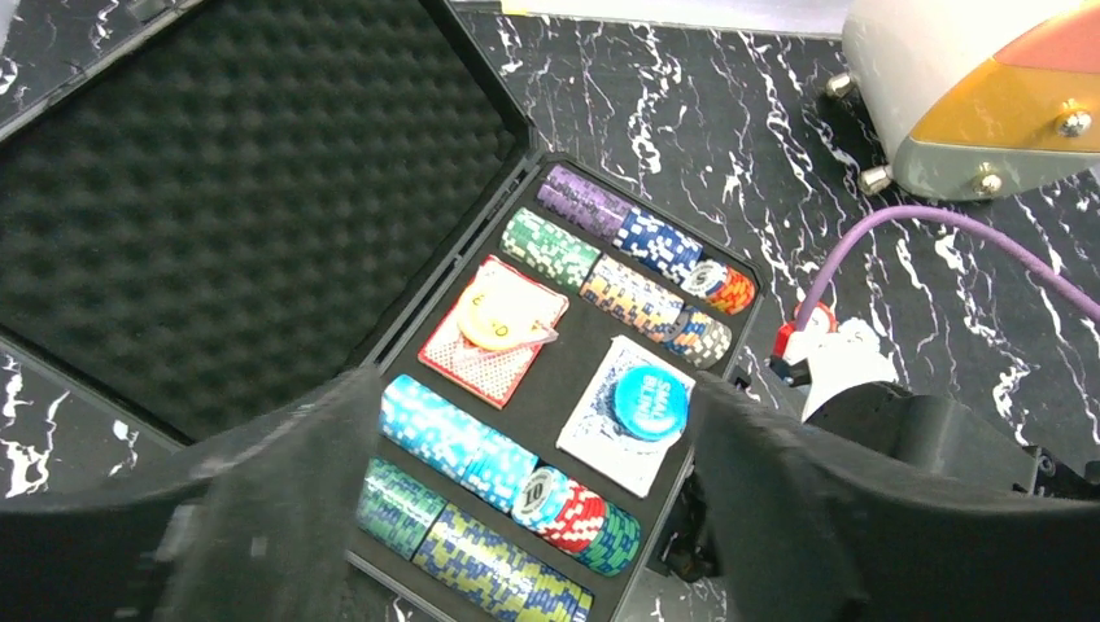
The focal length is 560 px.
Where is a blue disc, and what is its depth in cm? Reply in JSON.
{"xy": [651, 391], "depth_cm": 36.2}
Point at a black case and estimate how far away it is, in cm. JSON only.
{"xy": [265, 193], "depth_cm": 33.5}
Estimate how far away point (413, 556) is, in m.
0.315
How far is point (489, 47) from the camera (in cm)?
56.1
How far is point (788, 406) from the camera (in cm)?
45.7
